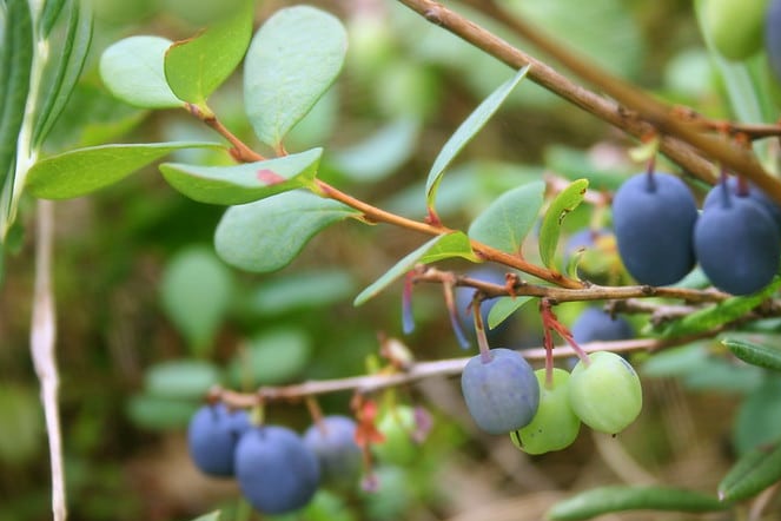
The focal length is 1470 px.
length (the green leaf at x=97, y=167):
2.2 cm
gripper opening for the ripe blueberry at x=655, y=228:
0.8 cm
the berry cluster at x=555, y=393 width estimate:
1.8 cm
